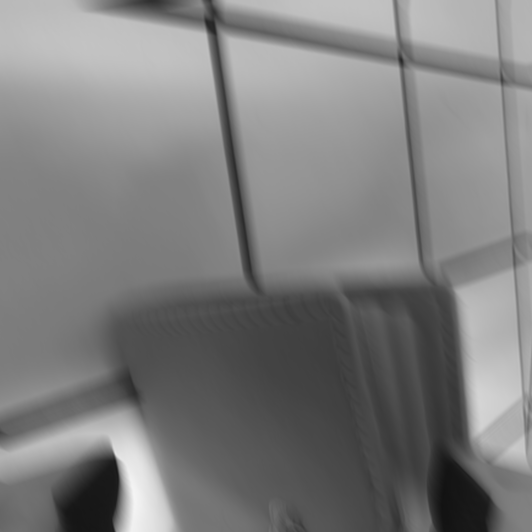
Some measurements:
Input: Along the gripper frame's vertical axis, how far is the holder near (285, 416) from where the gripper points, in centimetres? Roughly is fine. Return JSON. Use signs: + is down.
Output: {"down_cm": -1}
